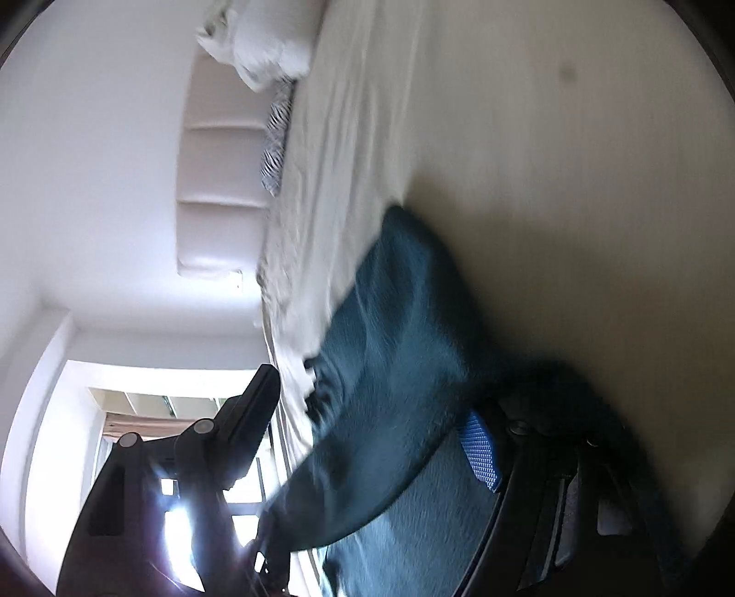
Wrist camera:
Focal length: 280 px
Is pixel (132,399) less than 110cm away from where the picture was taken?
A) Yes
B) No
B) No
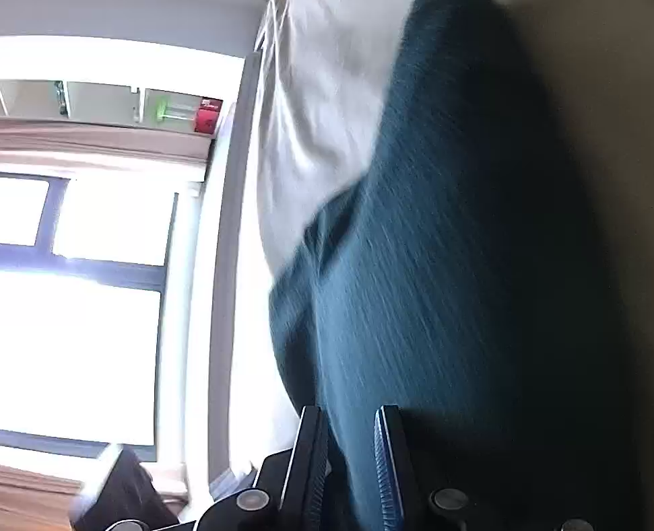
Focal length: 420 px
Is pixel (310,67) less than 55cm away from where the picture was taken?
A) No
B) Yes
B) Yes
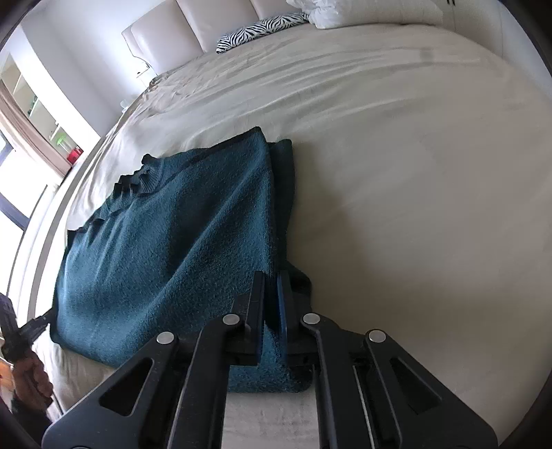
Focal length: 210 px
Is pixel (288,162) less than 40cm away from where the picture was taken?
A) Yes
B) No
A) Yes
